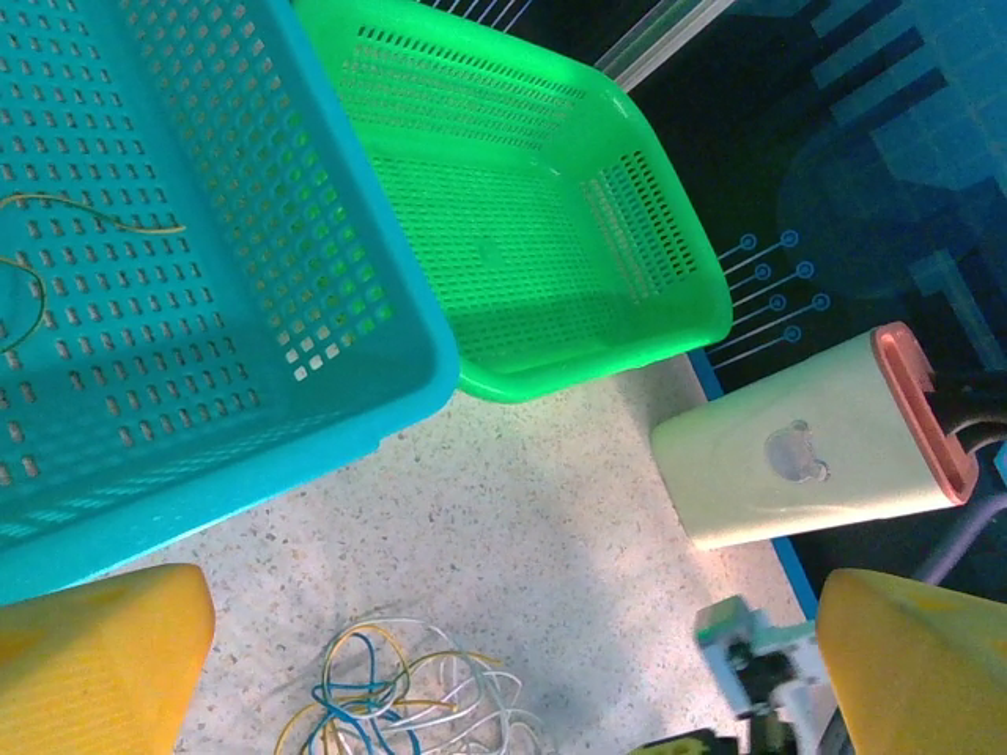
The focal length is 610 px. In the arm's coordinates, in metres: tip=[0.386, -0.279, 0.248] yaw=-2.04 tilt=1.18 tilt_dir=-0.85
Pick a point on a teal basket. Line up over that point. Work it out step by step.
Teal basket: pixel (211, 365)
Spot straight below the gripper: (127, 693)
Error right in the image: about -0.009 m (measured parallel to the ground, though from here the point appears right of the landing spot)
Error up in the image: about 0.148 m
Image right, in the arm's axes = (cos(yaw), sin(yaw)) = (cos(-2.04), sin(-2.04)) = (-0.452, -0.892)
Image up, in the arm's axes = (-sin(yaw), cos(yaw)) = (0.892, -0.452)
Move = error right * image right + error up * image up = -0.009 * (-0.452, -0.892) + 0.148 * (0.892, -0.452) = (0.136, -0.059) m
Goal = tip + move = (0.386, -0.279) + (0.136, -0.059) = (0.522, -0.338) m
Length of the move = sqrt(0.136^2 + (-0.059)^2) = 0.148 m
Lined up before the move (within 0.02 m)? 0.148 >= 0.02, so no
